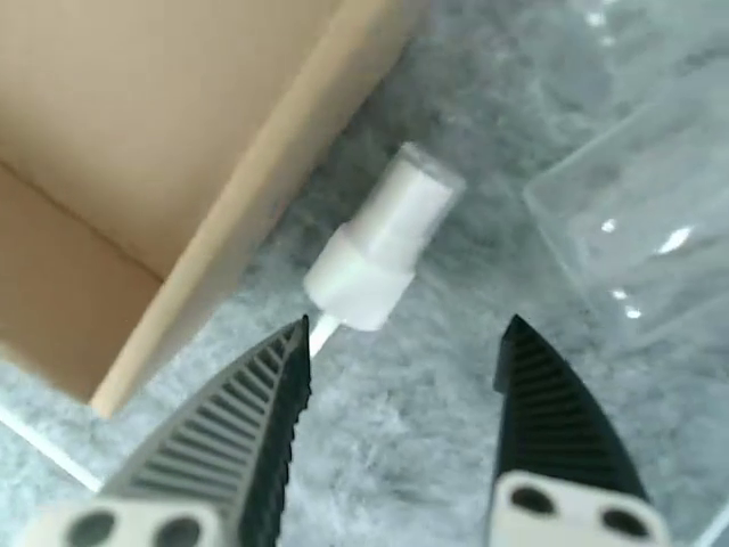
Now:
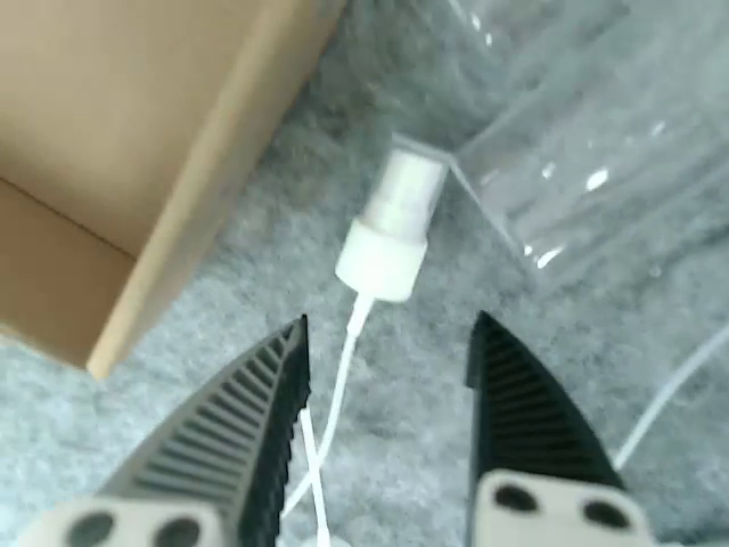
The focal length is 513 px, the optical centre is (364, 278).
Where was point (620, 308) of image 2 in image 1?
[704, 375]
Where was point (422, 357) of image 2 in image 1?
[464, 413]
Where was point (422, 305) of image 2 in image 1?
[468, 354]
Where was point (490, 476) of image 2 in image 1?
on the gripper
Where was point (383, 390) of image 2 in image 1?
[415, 447]
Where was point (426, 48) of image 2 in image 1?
[504, 63]
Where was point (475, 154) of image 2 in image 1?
[552, 184]
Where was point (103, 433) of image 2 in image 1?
[96, 466]
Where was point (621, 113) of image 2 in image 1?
[723, 153]
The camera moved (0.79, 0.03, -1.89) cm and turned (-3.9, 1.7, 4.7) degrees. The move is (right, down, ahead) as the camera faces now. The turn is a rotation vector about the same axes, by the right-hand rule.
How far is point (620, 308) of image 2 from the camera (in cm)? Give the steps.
Match in image 1: (704, 375)
Lens distortion: small
With the camera's turn undone = (704, 375) rotated by (3.9, -1.7, -4.7) degrees = (685, 311)
Parallax in x = 685 − 620 = 65 px
Pixels from centre = 685 − 364 = 321 px
Depth = (focal length × move right − pixels from centre × move ahead) / parallax = (513 × 0.79 − 321 × (-1.89)) / 65 = (405.27 − (-606.69)) / 65 = 1011.96 / 65 = 15.6 cm
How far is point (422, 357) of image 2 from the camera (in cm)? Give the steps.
Match in image 1: (464, 413)
Lens distortion: small
With the camera's turn undone = (464, 413) rotated by (3.9, -1.7, -4.7) degrees = (456, 368)
Parallax in x = 456 − 422 = 34 px
Pixels from centre = 456 − 364 = 92 px
Depth = (focal length × move right − pixels from centre × move ahead) / parallax = (513 × 0.79 − 92 × (-1.89)) / 34 = (405.27 − (-173.88)) / 34 = 579.15 / 34 = 17.0 cm
